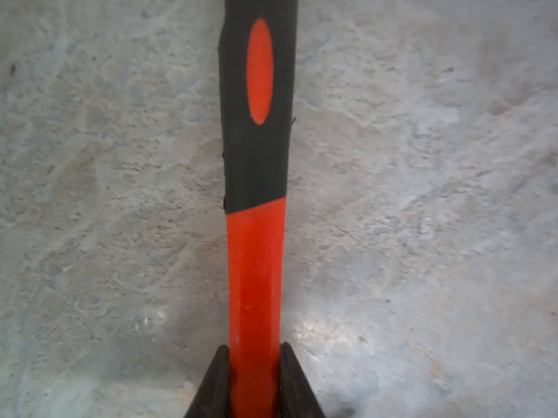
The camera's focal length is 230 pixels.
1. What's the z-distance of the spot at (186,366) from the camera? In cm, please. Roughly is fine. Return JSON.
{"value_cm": 9}
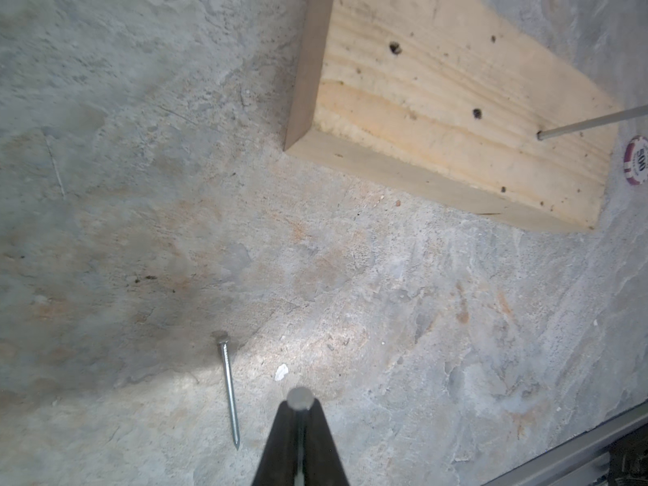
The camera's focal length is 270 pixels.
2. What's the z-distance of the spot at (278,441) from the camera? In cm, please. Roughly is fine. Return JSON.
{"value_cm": 7}
